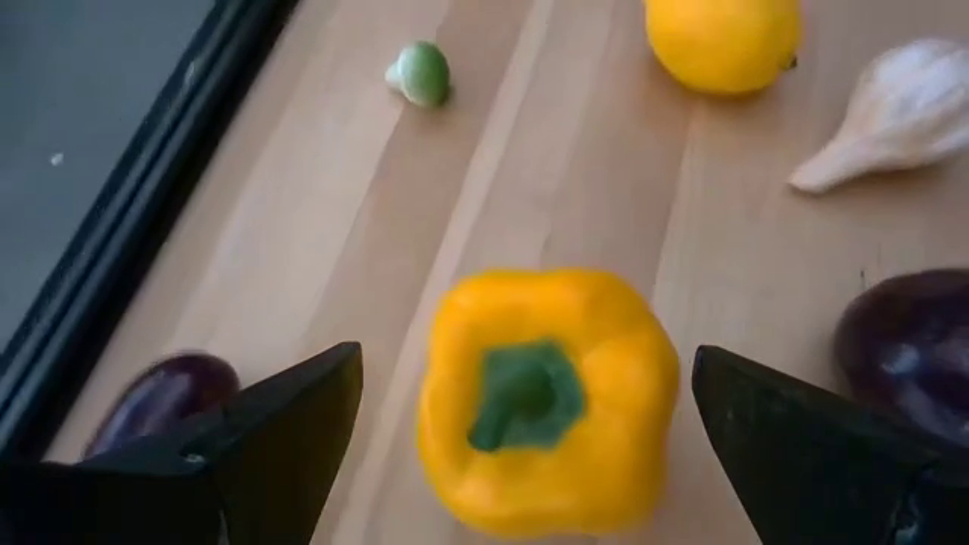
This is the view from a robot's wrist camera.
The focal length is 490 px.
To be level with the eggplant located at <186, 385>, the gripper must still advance 5.7cm.
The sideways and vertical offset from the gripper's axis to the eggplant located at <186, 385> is 12.1cm to the left and 4.3cm down.
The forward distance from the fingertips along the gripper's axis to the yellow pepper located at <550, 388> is 0.7cm.
